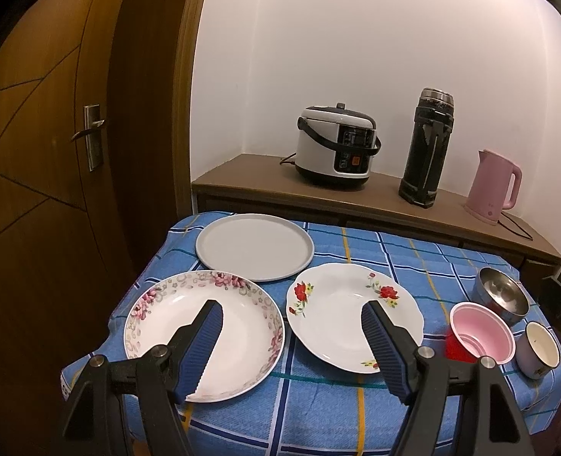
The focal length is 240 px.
1. Tell me the distance from the viewpoint to pixel (157, 206).
A) 35.8 in B) 19.6 in
B
2. If I'm looking through this camera, how far away is pixel (197, 68)?
A) 16.5 in B) 44.5 in C) 27.1 in
A
3. Compute the depth of pixel (247, 102) in camera coordinates.
A) 31.6 in B) 16.6 in
A
